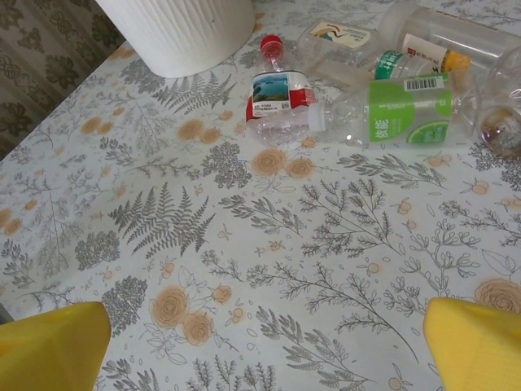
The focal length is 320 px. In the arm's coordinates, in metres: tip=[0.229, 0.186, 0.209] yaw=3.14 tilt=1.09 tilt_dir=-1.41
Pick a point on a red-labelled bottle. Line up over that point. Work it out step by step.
Red-labelled bottle: pixel (281, 87)
Spot straight below the gripper: (340, 380)
Gap right in the picture ~ -0.018 m
Gap up in the picture ~ 0.313 m
Picture right, in the arm's axes = (cos(yaw), sin(yaw)) = (cos(3.14), sin(3.14)) = (-1.000, 0.002)
Picture up, in the arm's axes = (-sin(yaw), cos(yaw)) = (-0.002, -1.000)
Move = gap right * picture right + gap up * picture up = -0.018 * (-1.000, 0.002) + 0.313 * (-0.002, -1.000) = (0.017, -0.313) m
New position = tip + move = (0.229, 0.186) + (0.017, -0.313) = (0.246, -0.127) m
Length of the move = sqrt(0.017**2 + (-0.313)**2) = 0.313 m
Lined up already (within 0.02 m)? 0.313 >= 0.02, so no
